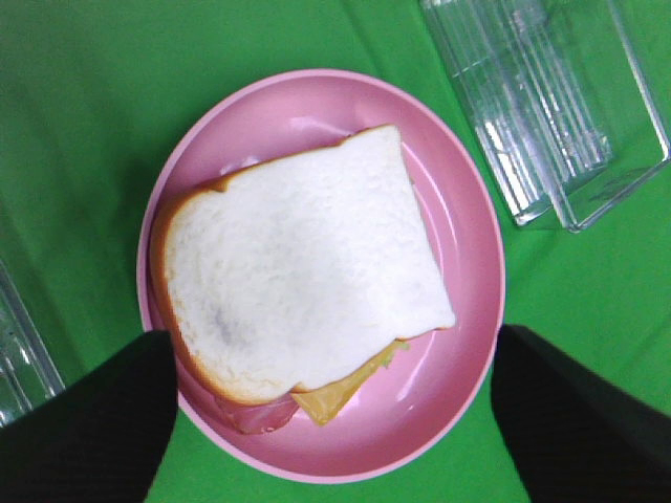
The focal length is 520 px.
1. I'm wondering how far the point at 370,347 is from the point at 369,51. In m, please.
Approximately 0.187 metres.
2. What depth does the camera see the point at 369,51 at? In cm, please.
32.6 centimetres, roughly.
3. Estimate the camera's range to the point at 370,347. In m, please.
Approximately 0.241 metres.
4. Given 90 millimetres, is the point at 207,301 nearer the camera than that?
no
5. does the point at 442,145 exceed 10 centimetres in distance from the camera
yes
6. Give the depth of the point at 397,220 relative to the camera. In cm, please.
Estimated at 25.5 centimetres.
